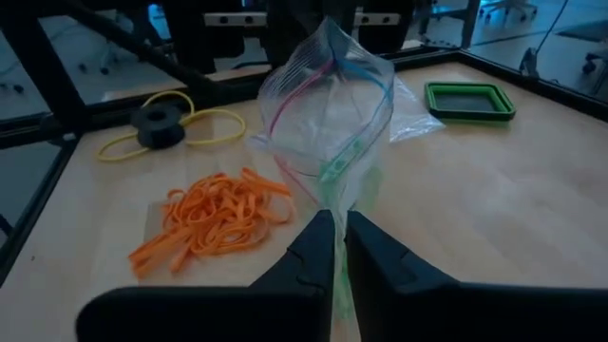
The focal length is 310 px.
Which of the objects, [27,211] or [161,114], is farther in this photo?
[161,114]

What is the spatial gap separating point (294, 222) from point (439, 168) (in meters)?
0.18

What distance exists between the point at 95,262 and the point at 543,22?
494.8 centimetres

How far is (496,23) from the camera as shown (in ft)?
12.45

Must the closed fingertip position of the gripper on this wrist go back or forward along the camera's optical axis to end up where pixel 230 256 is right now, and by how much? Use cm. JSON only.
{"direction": "forward", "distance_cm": 17.0}

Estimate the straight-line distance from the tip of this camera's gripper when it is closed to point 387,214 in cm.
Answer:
21.4

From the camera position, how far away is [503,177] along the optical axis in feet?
1.13

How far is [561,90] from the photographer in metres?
0.47

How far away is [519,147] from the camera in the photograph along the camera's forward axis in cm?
38.7

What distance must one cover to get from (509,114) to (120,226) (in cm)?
50.4

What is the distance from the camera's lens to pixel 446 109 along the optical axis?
17.34 inches

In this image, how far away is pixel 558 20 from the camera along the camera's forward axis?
10.830 feet

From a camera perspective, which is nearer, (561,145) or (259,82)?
(561,145)

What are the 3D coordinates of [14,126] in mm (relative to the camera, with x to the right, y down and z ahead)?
(-465, -74, 489)

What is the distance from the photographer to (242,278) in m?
0.26

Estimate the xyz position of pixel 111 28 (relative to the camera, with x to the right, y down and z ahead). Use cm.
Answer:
(-27.6, -20.5, 43.3)

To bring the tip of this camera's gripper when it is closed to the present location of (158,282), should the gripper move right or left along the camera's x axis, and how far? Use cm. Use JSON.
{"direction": "left", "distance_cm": 13.7}

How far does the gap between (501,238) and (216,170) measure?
1.038 ft

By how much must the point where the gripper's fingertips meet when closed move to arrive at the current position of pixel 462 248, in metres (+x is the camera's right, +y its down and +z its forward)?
(0.127, 0.048, 0.161)

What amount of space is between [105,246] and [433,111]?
44.2 centimetres

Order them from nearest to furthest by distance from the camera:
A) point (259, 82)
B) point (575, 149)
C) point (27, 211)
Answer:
point (27, 211) < point (575, 149) < point (259, 82)

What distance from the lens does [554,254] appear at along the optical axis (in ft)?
0.85

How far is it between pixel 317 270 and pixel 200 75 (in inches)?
20.30

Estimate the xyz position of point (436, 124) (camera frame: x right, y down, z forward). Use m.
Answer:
(0.186, -0.068, 0.439)

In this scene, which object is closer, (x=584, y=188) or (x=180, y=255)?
(x=180, y=255)

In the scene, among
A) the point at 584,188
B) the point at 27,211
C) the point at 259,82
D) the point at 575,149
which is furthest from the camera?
the point at 259,82

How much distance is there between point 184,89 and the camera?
0.53 metres
